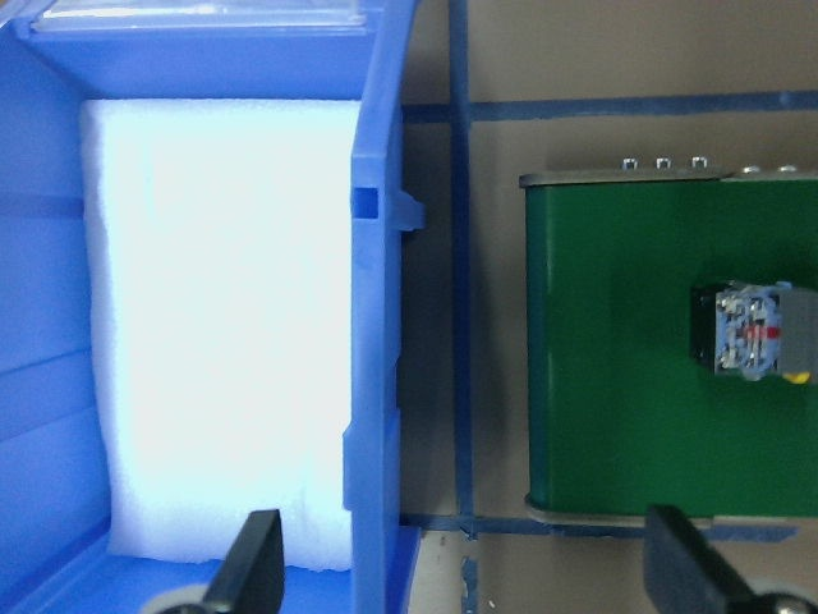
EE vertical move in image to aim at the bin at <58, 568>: down
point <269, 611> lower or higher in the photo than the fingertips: lower
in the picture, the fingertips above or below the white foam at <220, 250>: below
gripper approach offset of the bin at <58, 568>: 5.6 inches
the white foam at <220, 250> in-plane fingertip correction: left: 4.5 inches and up: 2.8 inches
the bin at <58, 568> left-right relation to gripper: left
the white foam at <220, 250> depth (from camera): 12.4 inches
